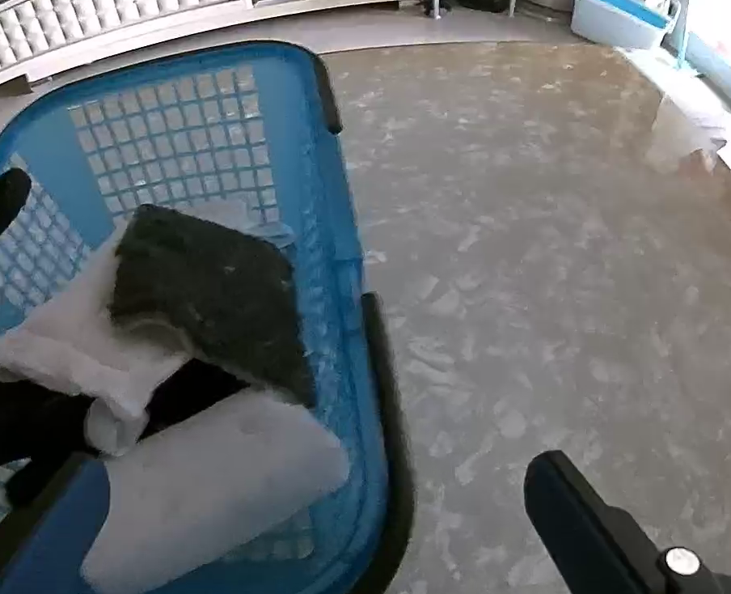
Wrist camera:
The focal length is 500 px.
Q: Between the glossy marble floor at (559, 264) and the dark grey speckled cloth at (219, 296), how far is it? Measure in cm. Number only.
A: 21.7
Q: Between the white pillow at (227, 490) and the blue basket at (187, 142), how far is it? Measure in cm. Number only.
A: 19.9
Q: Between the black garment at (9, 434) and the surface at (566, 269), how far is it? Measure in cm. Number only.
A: 30.6
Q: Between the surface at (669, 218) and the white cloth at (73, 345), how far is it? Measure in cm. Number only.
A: 39.0
